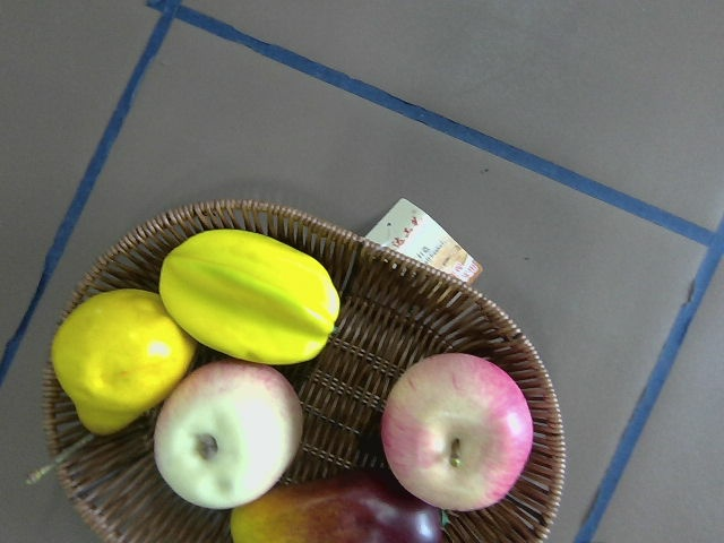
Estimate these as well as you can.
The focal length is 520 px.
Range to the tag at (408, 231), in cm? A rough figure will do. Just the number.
34
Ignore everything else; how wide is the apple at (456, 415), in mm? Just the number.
76
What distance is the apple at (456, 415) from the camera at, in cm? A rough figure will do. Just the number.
26
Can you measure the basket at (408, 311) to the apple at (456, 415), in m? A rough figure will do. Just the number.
0.09
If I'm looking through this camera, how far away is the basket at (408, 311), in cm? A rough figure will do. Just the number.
33
